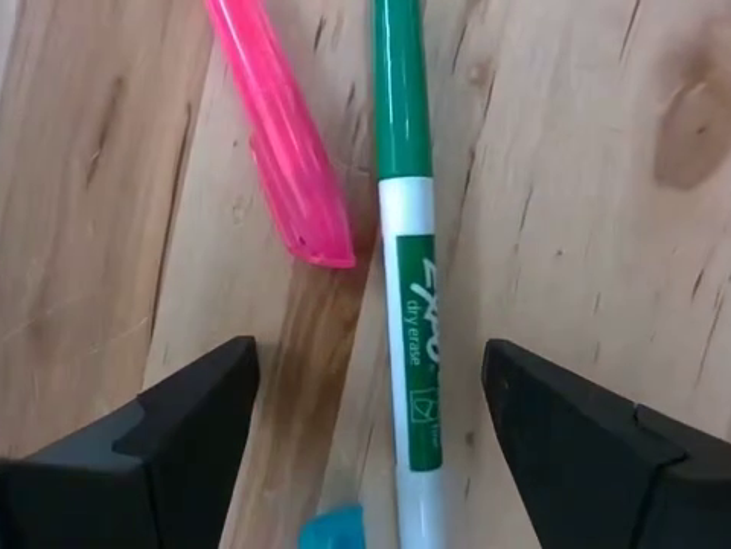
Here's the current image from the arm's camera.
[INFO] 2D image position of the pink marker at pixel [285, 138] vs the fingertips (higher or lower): Higher
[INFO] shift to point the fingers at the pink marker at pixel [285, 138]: 2 cm to the left / 5 cm up
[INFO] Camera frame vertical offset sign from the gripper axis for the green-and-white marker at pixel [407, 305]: Up
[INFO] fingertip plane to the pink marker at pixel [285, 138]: 1 cm
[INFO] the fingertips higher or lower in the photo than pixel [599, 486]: Higher
